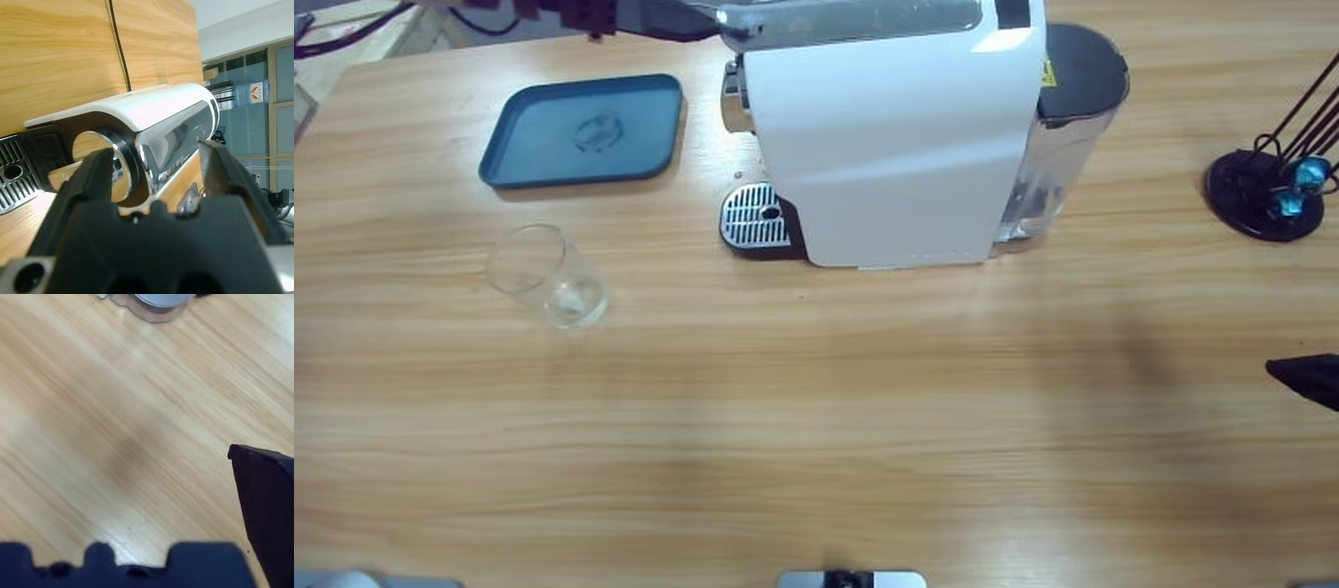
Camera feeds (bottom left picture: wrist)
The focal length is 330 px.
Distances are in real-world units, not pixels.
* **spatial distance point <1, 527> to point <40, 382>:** 5.4 inches
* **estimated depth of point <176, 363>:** 13.1 inches
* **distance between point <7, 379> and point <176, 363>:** 6.4 inches
